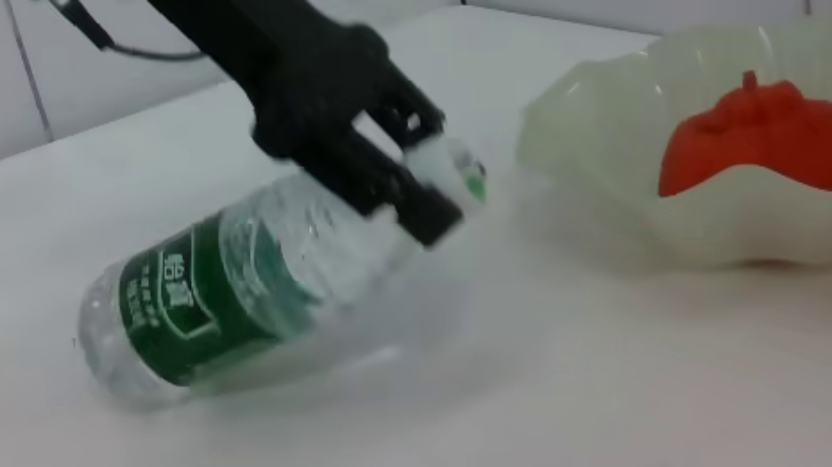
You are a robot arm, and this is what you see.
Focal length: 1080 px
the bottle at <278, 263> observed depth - 40 centimetres.
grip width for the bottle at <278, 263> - 6 centimetres.
